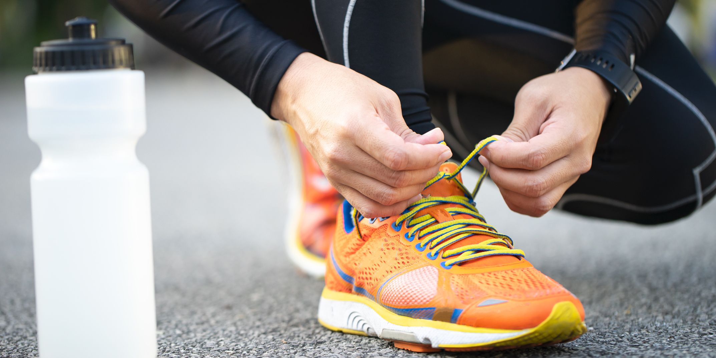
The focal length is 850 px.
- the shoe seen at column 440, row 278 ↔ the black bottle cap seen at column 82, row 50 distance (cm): 33
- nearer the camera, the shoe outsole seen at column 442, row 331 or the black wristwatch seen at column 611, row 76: shoe outsole
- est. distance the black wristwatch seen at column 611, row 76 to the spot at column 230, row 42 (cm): 35
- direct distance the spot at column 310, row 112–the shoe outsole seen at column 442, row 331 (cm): 21
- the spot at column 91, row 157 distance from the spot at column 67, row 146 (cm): 2
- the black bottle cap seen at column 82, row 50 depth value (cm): 60
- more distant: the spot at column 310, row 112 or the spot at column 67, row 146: spot at column 310, row 112
